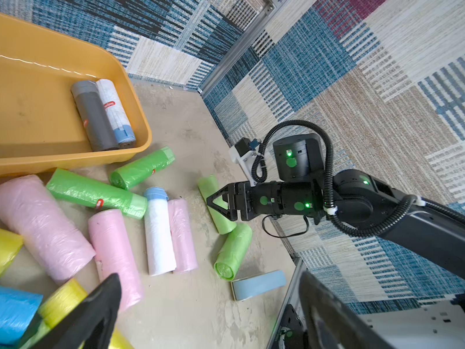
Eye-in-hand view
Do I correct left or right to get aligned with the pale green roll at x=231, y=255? right
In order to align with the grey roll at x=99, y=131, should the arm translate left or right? left
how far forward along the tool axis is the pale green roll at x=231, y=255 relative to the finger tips 9.4 inches
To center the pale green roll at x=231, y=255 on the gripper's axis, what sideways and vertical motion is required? right by 1.7 inches, down by 10.2 inches
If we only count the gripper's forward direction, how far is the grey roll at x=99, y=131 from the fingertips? 11.2 inches
